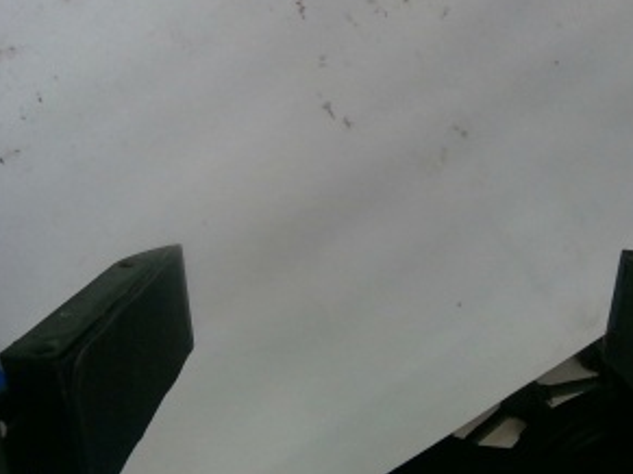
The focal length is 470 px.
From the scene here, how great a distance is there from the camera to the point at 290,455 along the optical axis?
0.763ft

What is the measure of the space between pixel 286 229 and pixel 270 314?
4.1cm

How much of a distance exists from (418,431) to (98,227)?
7.06 inches

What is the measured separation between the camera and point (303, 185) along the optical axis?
215 millimetres

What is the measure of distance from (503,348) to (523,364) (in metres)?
0.013

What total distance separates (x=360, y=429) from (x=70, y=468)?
184 millimetres

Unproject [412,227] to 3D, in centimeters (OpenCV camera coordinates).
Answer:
(4.5, -0.5, 21.7)

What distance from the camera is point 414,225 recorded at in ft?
0.711

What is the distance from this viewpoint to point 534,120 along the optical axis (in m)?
0.210

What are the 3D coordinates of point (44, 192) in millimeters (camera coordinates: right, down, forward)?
(-120, -20, 217)

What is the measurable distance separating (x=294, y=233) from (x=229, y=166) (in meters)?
0.042

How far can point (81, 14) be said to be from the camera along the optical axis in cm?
20.6

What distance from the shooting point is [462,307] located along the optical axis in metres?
0.222

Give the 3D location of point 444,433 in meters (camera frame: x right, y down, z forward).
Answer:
(0.064, 0.098, 0.231)

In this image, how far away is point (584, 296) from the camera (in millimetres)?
220

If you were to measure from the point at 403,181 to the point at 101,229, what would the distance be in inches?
5.44

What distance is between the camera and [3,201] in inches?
8.56

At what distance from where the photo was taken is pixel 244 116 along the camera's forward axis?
0.211 m

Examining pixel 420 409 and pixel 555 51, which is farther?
pixel 420 409
